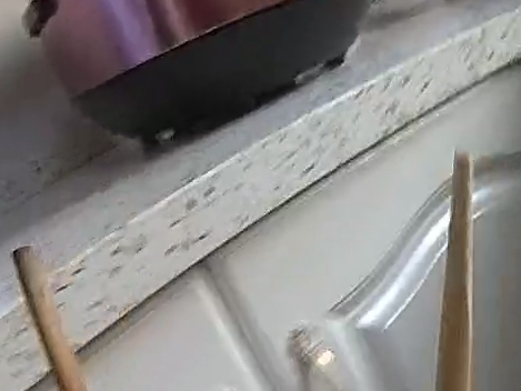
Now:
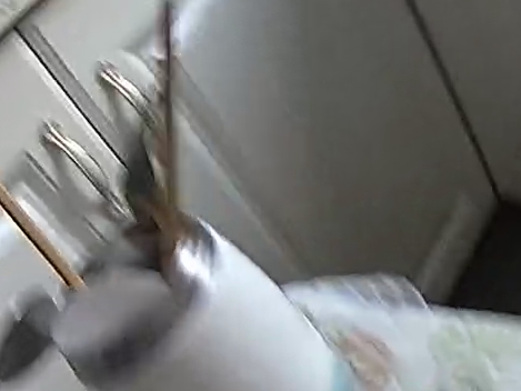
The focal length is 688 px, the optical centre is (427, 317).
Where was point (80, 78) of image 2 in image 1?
[270, 338]
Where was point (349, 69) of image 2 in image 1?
out of view
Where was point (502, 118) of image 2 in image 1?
out of view
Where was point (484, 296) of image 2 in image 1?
out of view
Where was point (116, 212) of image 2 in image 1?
out of view
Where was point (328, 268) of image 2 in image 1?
out of view
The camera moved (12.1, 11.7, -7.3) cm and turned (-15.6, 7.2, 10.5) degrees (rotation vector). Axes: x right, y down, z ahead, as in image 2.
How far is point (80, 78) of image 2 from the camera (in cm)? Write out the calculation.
In image 1: (270, 338)
Lens distortion: too large to triangulate
Depth by eye ≈ 48.4 cm
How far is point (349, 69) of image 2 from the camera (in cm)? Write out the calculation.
In image 1: out of view, so can't triangulate
Depth by eye ≈ 76.5 cm
